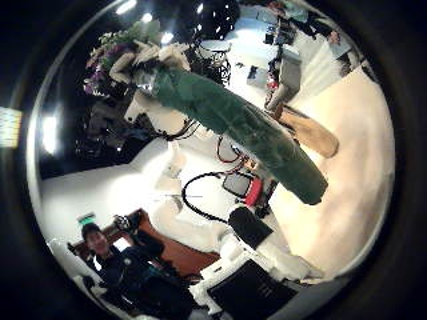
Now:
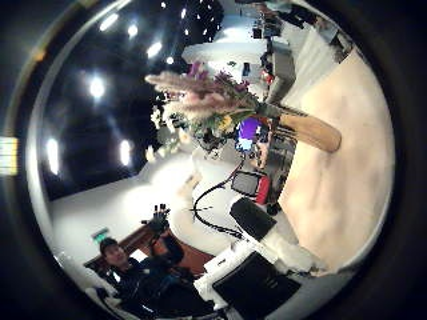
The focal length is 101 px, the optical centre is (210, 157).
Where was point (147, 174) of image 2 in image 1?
[139, 162]
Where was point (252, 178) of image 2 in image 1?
[244, 179]
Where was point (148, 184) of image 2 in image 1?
[139, 173]
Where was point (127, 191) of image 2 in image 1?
[117, 178]
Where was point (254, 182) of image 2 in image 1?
[245, 183]
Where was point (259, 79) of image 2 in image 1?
[264, 84]
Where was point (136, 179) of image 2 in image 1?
[127, 167]
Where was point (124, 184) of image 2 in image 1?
[115, 171]
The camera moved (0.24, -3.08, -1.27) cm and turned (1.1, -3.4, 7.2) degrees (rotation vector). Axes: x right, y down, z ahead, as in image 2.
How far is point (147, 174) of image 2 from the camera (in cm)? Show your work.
Match in image 1: (139, 162)
Lens distortion: too large to triangulate
Estimated depth ≈ 256.1 cm
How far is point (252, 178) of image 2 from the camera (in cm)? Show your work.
Match in image 1: (244, 179)
Lens distortion: small
Corrected for the turn = (244, 179) rotated by (-1.1, 3.4, -7.2) degrees = (254, 177)
Disparity in x = 254 − 252 = 2 px, too small to triangulate
Estimated depth ≈ 186.2 cm
